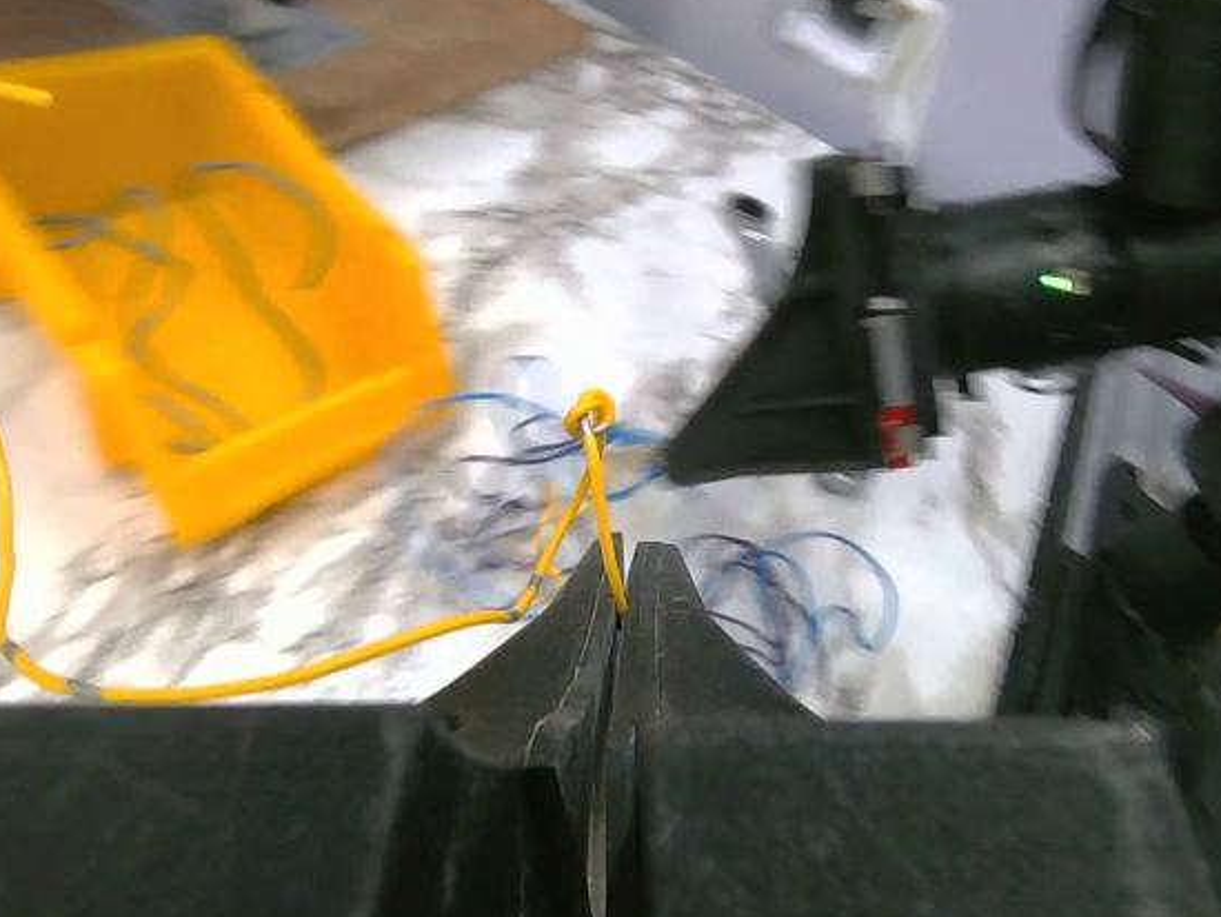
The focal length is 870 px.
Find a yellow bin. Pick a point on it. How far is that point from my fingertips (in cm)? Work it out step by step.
Where the fingertips would meet: pixel (636, 566), depth ≈ 14.9 cm
Yellow bin: pixel (236, 307), depth ≈ 38.1 cm
Forward = object depth - fingertip depth = 38.1 - 14.9 = 23.2 cm
Right of the fingertips ≈ -18.7 cm
Down from the fingertips ≈ -8.5 cm
Total distance = √(forward² + right² + down²) = √(23.2² + (-18.7)² + (-8.5)²) = 31.0 cm
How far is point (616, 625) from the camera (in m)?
0.106
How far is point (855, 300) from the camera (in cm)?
26.0
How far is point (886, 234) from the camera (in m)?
0.250
